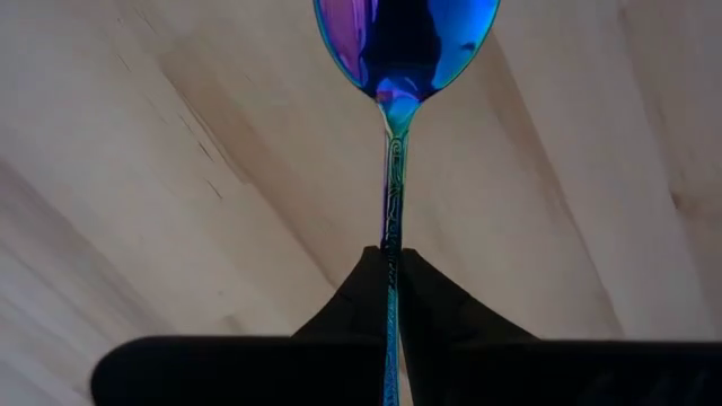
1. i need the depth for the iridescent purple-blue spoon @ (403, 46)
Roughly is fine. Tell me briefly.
The iridescent purple-blue spoon @ (403, 46) appears at a camera distance of 3 inches.
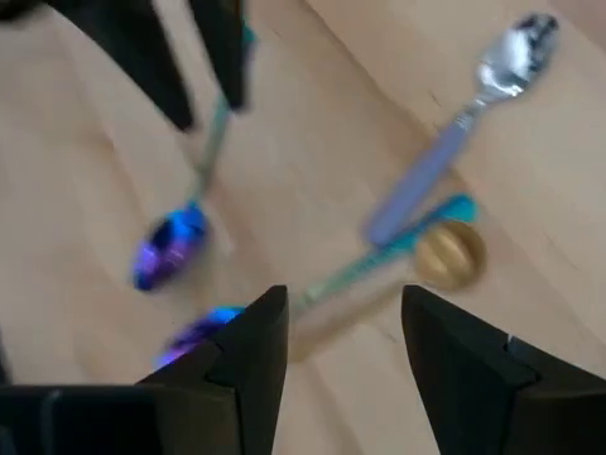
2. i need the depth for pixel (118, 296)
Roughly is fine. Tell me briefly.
Pixel (118, 296) appears at a camera distance of 11 inches.
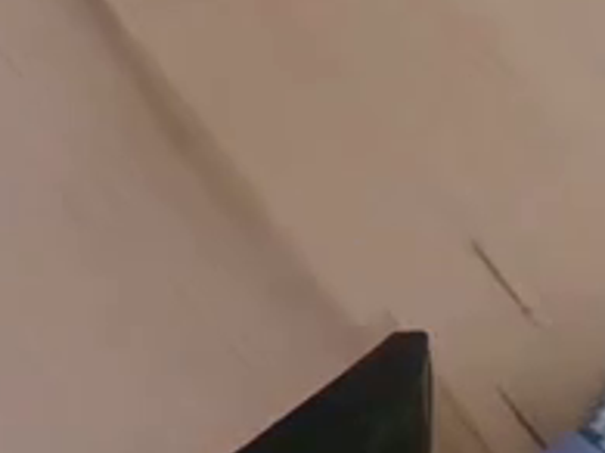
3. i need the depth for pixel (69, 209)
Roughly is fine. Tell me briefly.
Pixel (69, 209) appears at a camera distance of 6 inches.
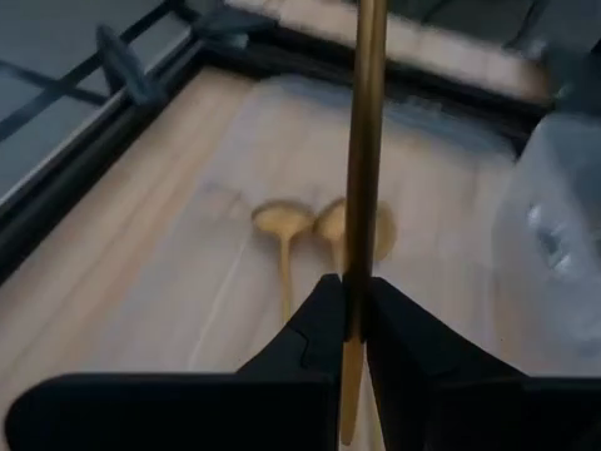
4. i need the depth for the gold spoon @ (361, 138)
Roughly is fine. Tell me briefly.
The gold spoon @ (361, 138) appears at a camera distance of 3 inches.
